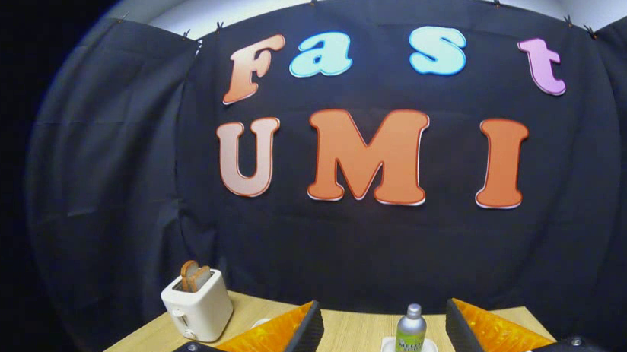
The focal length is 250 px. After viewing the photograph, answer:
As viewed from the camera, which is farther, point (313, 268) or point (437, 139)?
point (313, 268)

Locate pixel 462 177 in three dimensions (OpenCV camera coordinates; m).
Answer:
(0.400, -0.003, 0.593)

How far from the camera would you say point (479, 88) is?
0.562 metres

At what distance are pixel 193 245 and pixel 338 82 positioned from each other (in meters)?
0.933

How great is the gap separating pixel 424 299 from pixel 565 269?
20.40 inches

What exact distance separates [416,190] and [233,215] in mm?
674

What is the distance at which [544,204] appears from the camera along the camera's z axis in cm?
48.5

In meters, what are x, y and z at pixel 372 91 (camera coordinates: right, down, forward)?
(0.159, -0.292, 0.692)

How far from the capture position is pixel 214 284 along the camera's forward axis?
572mm

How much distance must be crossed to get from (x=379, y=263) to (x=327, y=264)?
0.574 ft

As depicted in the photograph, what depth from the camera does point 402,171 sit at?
659mm

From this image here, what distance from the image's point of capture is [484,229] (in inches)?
22.36

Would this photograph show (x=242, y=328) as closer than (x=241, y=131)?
Yes

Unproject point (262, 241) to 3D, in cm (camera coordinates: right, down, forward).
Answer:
(-19.8, 26.4, 87.7)

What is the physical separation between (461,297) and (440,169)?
0.480 metres

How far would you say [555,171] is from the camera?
467 mm

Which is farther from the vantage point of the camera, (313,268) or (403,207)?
(313,268)

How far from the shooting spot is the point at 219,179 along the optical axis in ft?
3.112

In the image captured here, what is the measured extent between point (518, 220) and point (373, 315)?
0.546 metres

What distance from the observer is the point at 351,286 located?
742 mm

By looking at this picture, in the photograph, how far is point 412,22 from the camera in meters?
0.641
